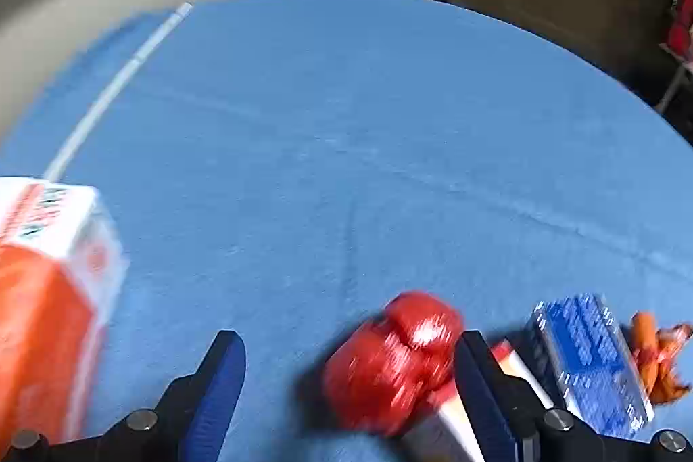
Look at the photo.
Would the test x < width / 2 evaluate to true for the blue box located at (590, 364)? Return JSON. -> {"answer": "no"}
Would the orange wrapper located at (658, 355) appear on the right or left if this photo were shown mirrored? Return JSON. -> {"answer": "left"}
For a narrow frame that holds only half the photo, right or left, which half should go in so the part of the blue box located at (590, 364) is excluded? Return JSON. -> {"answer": "left"}
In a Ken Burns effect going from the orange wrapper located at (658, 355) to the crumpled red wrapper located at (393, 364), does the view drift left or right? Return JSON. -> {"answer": "left"}
